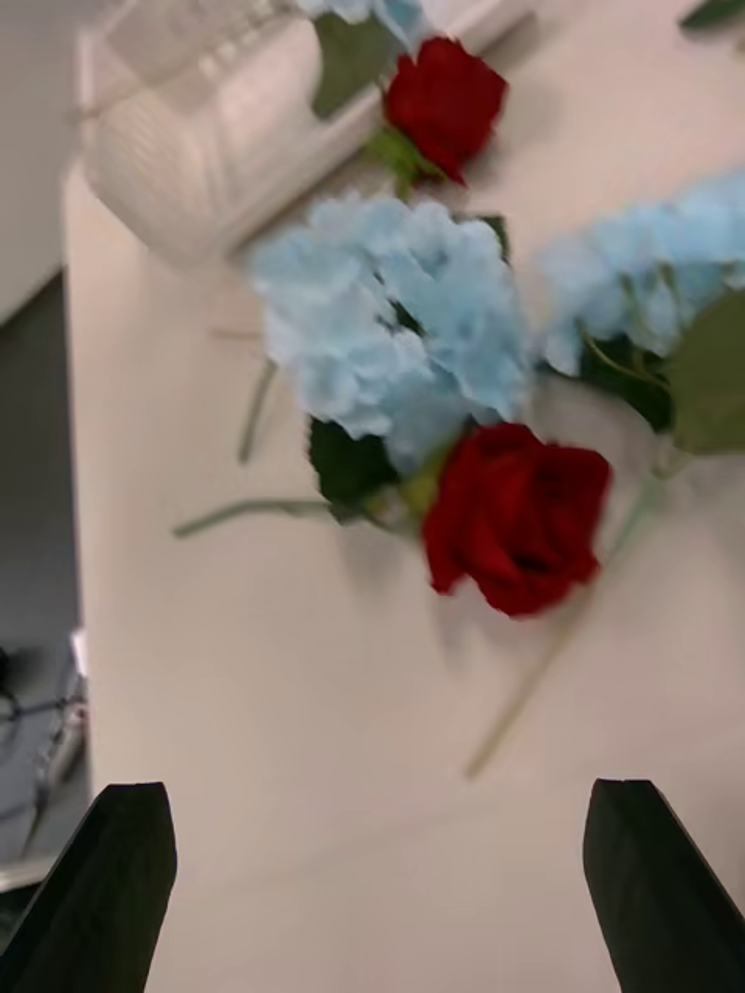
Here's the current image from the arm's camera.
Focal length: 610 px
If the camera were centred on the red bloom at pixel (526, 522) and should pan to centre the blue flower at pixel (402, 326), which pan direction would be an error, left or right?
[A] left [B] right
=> B
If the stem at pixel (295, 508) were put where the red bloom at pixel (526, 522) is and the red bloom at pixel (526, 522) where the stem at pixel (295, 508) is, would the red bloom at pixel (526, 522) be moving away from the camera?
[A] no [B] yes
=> B
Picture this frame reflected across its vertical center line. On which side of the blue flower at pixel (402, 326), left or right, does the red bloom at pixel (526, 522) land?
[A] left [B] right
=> A
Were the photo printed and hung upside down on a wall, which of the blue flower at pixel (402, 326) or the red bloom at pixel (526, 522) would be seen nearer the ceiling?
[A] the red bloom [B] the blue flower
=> A
